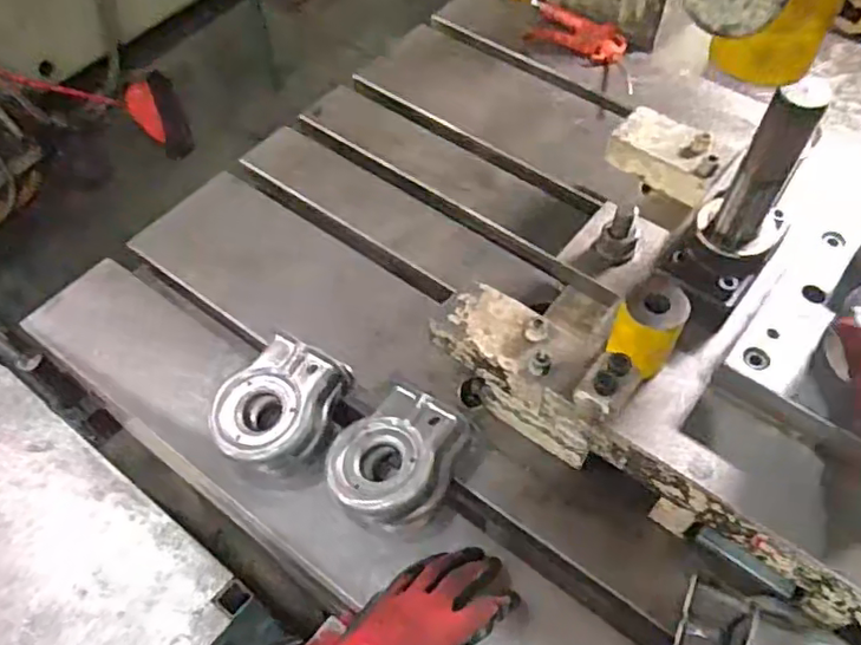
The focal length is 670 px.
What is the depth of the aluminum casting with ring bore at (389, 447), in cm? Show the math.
Endpoints: (427, 393), (360, 518)
True size ≈ 12.8 cm
Size in the image = sqrt((427 - 360)^2 + (518 - 393)^2) = 142 px
Distance from the camera = focal length * true size / size in the image = 670 * 12.8 / 142 = 60.4 cm
